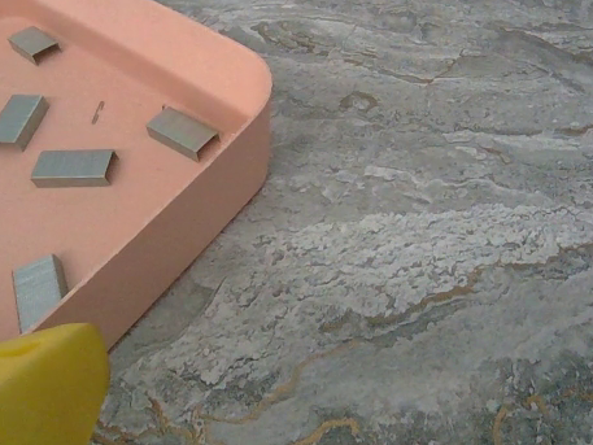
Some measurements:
From fingertips to the salmon-pink tray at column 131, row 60, what's the distance in metres?
The salmon-pink tray is located 0.164 m from the end effector's fingertips.
